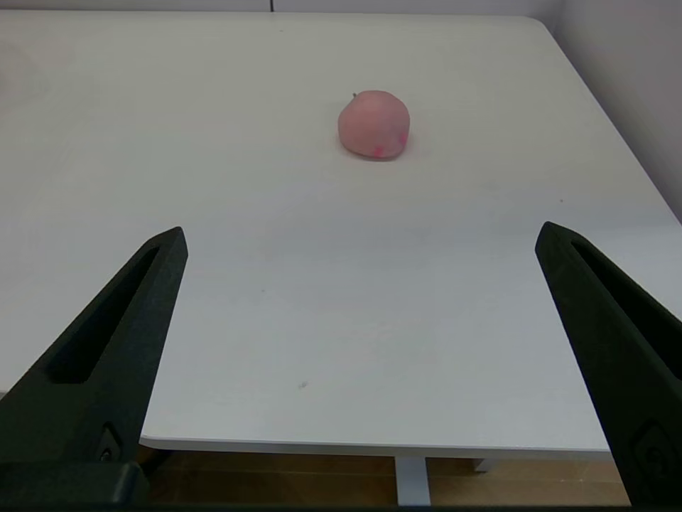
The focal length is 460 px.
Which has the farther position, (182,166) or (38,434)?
(182,166)

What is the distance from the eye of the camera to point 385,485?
779 mm

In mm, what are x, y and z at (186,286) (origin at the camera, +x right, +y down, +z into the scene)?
(-107, 21, 311)

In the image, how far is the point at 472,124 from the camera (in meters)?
0.461

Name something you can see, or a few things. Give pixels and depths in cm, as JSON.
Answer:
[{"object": "peach", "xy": [374, 123], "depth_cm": 39.8}]

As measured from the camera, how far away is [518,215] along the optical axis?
0.371 meters

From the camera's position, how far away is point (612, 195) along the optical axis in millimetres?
392

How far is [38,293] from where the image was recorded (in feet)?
0.990

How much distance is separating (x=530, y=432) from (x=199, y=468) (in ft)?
2.256

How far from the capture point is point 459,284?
0.320 m

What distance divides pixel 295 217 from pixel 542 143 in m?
0.252

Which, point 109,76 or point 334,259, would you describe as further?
point 109,76

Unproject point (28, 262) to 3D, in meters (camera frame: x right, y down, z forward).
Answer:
(-0.228, 0.004, 0.321)

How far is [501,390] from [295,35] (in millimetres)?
518

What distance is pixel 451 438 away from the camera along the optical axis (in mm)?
247

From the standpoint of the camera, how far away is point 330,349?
0.923 feet

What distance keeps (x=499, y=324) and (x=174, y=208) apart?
258mm

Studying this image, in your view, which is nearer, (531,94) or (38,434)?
(38,434)
